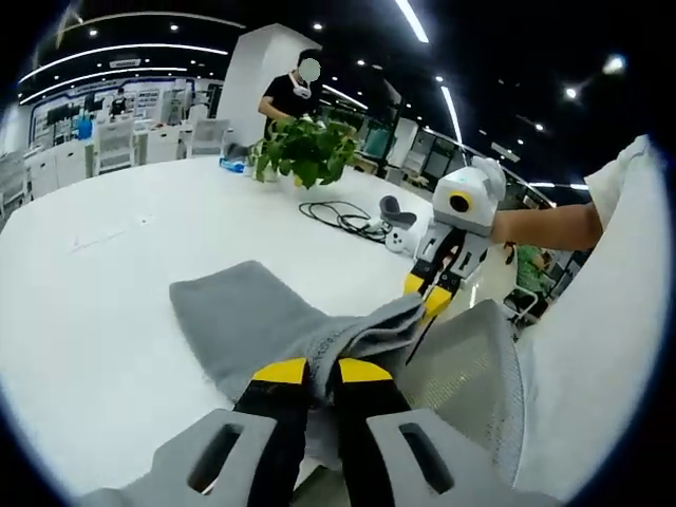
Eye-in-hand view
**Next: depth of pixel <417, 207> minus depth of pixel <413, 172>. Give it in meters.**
-4.74 metres

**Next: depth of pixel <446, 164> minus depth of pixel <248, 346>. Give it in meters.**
5.24 metres

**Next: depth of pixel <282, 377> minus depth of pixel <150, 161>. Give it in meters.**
-1.63 metres

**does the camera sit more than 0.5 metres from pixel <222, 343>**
no

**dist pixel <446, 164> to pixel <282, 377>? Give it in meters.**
6.94 metres

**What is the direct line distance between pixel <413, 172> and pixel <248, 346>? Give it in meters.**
6.87 metres

